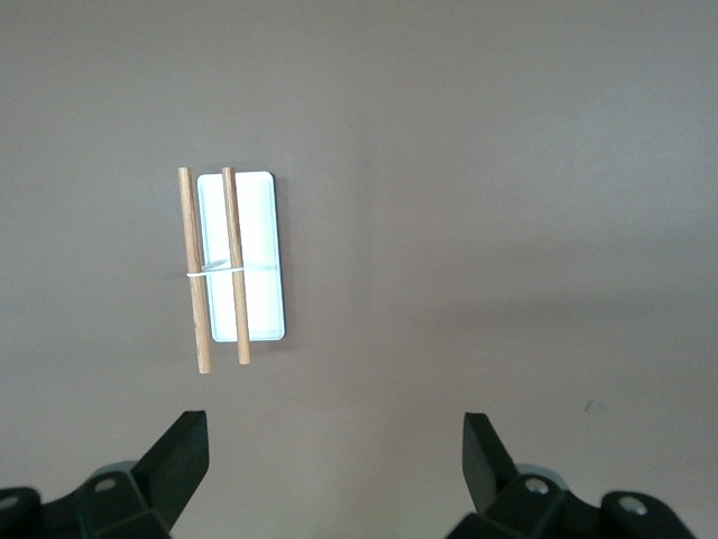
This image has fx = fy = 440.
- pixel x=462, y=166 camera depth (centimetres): 60
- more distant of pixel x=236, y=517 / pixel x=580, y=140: pixel x=236, y=517
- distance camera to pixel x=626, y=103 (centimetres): 58
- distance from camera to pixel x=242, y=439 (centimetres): 66
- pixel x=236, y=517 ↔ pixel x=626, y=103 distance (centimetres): 84
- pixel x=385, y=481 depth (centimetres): 67
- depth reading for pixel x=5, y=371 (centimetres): 66
